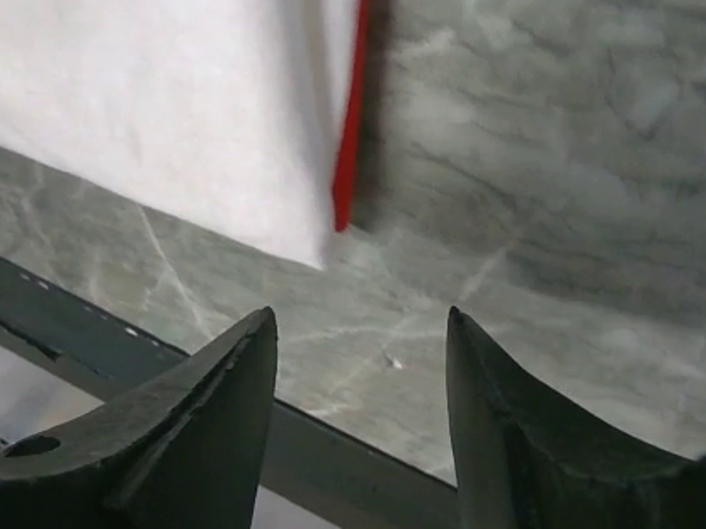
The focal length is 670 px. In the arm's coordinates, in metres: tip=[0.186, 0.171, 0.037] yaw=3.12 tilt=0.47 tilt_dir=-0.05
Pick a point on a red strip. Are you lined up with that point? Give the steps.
Red strip: pixel (347, 145)
Going straight down, the gripper lands at: (412, 243)
Error right in the picture ~ -0.012 m
Error up in the picture ~ 0.034 m
Picture right, in the arm's axes = (cos(yaw), sin(yaw)) = (cos(3.12), sin(3.12)) = (-1.000, 0.022)
Picture up, in the arm's axes = (-sin(yaw), cos(yaw)) = (-0.022, -1.000)
Move = error right * picture right + error up * picture up = -0.012 * (-1.000, 0.022) + 0.034 * (-0.022, -1.000) = (0.011, -0.034) m
Goal = tip + move = (0.186, 0.171) + (0.011, -0.034) = (0.197, 0.137) m
Length of the move = sqrt(0.011**2 + (-0.034)**2) = 0.036 m
Lined up (within 0.02 m)? 0.036 >= 0.02, so no
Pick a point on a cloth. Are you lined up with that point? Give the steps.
Cloth: pixel (125, 9)
Going straight down, the gripper lands at: (412, 243)
Error right in the picture ~ -0.051 m
Error up in the picture ~ 0.061 m
Picture right, in the arm's axes = (cos(yaw), sin(yaw)) = (cos(3.12), sin(3.12)) = (-1.000, 0.022)
Picture up, in the arm's axes = (-sin(yaw), cos(yaw)) = (-0.022, -1.000)
Move = error right * picture right + error up * picture up = -0.051 * (-1.000, 0.022) + 0.061 * (-0.022, -1.000) = (0.050, -0.062) m
Goal = tip + move = (0.186, 0.171) + (0.050, -0.062) = (0.236, 0.109) m
Length of the move = sqrt(0.050**2 + (-0.062)**2) = 0.080 m
Lined up (within 0.02 m)? 0.080 >= 0.02, so no
